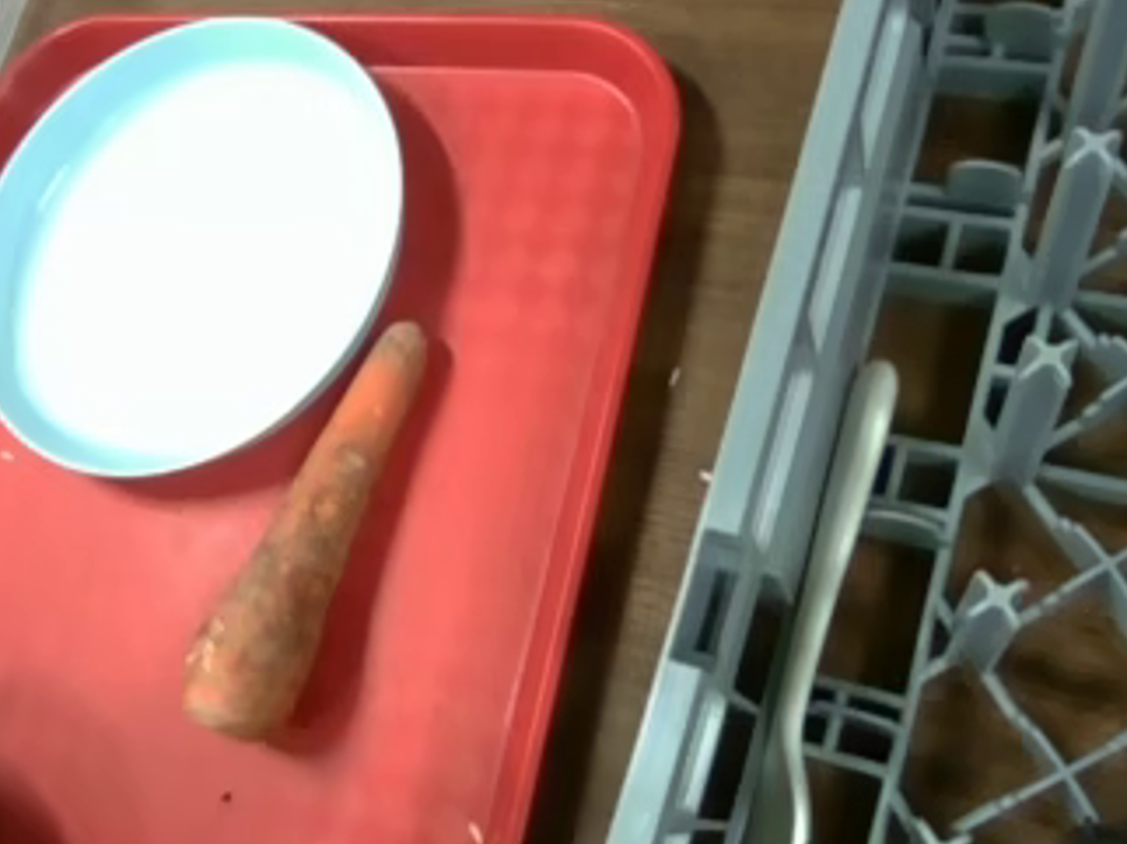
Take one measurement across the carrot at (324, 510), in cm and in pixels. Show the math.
Actual size ≈ 14.2 cm
Edges: (217, 727), (417, 326)
Size in pixels = √((417 − 217)² + (727 − 326)²) = 448 px
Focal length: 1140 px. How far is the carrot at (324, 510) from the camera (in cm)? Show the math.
Distance from the camera = focal length × actual size / size in pixels = 1140 × 14.2 / 448 = 36.1 cm
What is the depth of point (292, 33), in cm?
42.6
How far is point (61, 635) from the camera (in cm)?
40.5
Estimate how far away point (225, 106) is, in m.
0.448
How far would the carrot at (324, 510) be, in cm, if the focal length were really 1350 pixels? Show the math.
Distance from the camera = focal length × actual size / size in pixels = 1350 × 14.2 / 448 = 42.8 cm
